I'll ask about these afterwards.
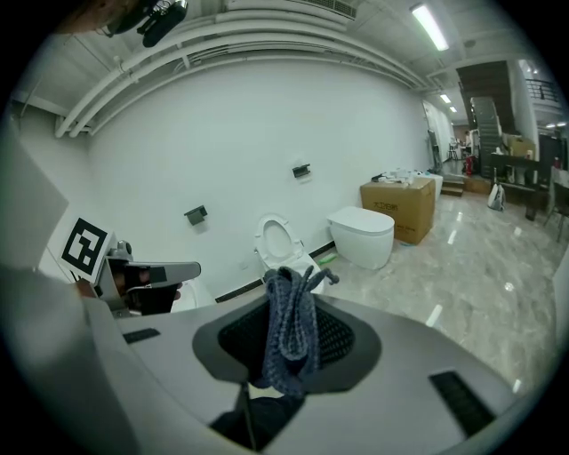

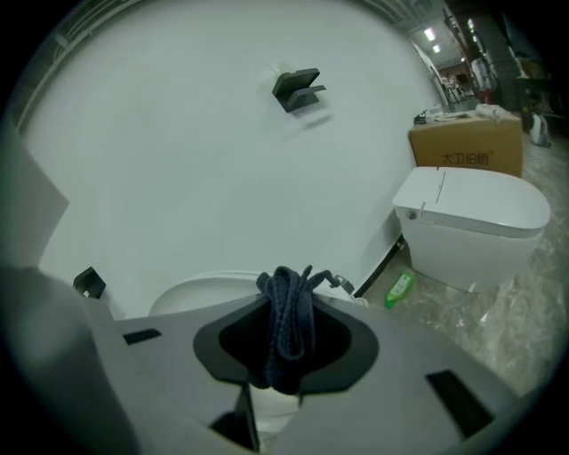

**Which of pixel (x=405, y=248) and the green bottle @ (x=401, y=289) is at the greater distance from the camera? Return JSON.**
{"estimate": "pixel (x=405, y=248)"}

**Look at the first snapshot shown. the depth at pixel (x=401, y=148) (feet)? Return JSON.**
{"estimate_ft": 6.0}

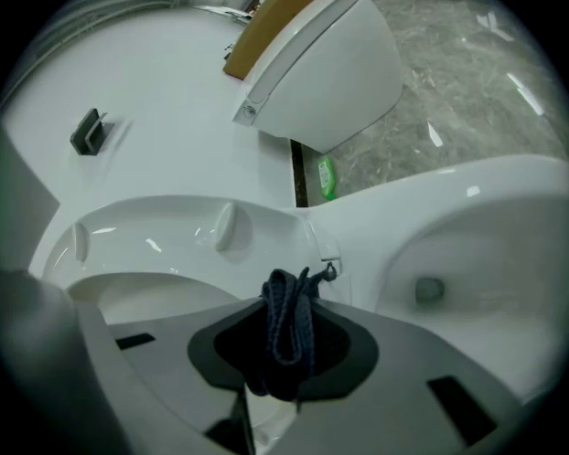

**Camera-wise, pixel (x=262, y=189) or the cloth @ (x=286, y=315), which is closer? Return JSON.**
{"estimate": "cloth @ (x=286, y=315)"}

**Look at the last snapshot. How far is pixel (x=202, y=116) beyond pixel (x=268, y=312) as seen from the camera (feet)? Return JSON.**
{"estimate_ft": 1.4}

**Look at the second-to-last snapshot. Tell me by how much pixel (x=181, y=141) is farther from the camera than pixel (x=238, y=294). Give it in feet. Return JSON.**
{"estimate_ft": 0.5}

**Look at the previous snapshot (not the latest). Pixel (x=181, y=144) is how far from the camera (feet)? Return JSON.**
{"estimate_ft": 1.0}

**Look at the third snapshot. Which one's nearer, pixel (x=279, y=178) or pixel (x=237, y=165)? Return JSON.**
{"estimate": "pixel (x=237, y=165)"}

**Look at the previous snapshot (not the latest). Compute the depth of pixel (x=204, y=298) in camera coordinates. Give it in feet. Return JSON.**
{"estimate_ft": 0.4}

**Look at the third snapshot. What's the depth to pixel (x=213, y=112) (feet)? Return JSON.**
{"estimate_ft": 1.8}

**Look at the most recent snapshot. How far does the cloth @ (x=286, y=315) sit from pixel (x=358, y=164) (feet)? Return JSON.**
{"estimate_ft": 2.2}

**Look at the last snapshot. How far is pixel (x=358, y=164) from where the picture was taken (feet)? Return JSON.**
{"estimate_ft": 1.8}

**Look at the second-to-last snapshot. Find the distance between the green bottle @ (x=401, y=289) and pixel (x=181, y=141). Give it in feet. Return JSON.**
{"estimate_ft": 3.8}

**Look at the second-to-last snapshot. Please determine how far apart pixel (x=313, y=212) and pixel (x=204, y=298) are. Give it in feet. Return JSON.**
{"estimate_ft": 1.4}

